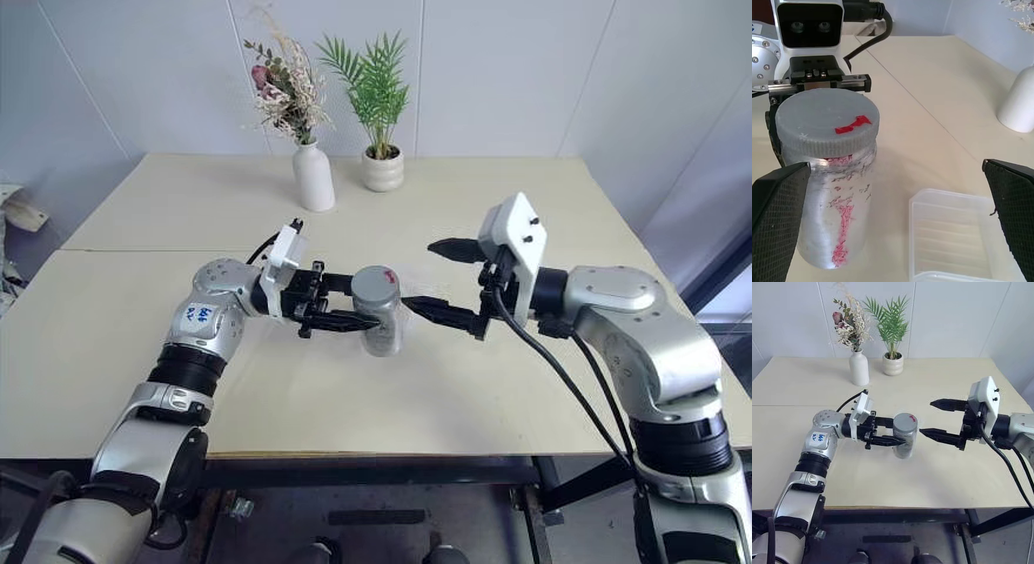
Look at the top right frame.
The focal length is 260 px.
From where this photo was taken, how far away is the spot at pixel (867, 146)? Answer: Roughly 12.4 centimeters from the viewpoint.
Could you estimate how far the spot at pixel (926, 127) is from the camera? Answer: 48.5 centimeters.
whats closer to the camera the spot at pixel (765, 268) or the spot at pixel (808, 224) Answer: That's the spot at pixel (765, 268).
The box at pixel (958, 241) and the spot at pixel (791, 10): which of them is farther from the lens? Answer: It would be the box at pixel (958, 241).
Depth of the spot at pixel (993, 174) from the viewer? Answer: Approximately 10.0 centimeters.
